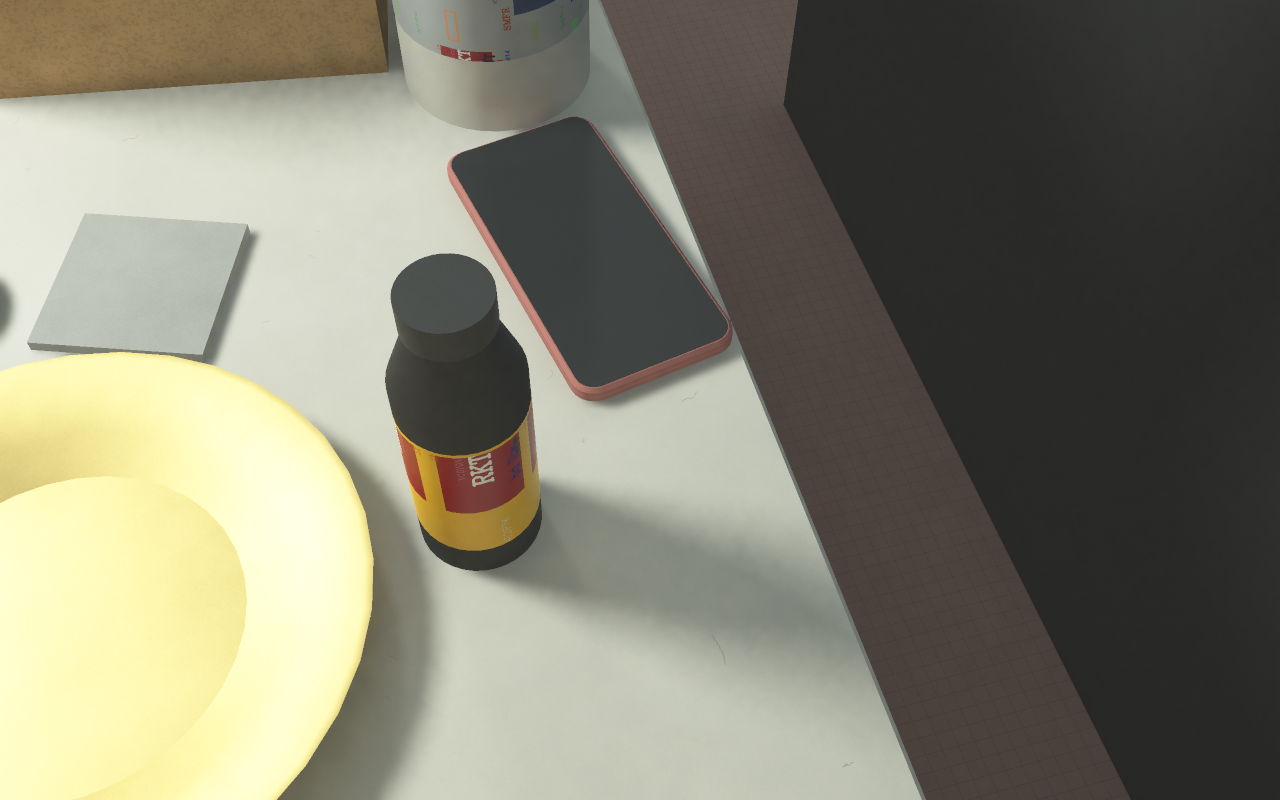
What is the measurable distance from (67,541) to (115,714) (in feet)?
0.23

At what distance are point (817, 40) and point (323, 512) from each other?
3.402 ft

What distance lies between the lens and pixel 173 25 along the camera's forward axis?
571mm

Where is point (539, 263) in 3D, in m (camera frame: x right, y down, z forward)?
(-0.041, -0.056, 0.527)

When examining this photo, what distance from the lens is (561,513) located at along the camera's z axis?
468 mm

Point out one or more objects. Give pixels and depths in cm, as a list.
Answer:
- phone (588, 258): 52.9 cm

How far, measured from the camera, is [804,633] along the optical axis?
17.38 inches

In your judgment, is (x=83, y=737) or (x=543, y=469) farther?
(x=543, y=469)

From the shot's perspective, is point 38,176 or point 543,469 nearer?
point 543,469

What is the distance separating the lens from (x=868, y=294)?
1331 mm

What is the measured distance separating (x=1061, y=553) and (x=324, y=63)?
2.400 feet

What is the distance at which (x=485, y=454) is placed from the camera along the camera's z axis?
395 millimetres

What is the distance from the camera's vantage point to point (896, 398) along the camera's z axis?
4.114 feet

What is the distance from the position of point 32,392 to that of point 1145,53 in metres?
0.67

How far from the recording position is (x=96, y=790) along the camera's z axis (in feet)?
1.32

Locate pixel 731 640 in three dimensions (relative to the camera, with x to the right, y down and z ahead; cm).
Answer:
(3.1, 8.3, 43.9)

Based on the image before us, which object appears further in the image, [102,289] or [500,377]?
[102,289]

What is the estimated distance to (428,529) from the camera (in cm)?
44.2
